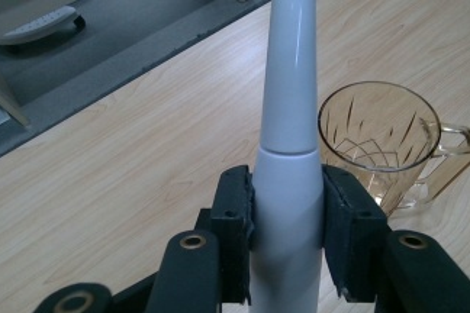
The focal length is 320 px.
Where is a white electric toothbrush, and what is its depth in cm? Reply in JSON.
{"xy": [287, 177], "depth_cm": 8.5}
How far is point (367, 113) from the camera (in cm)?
24.4
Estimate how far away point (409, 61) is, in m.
0.375
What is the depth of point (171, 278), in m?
0.060
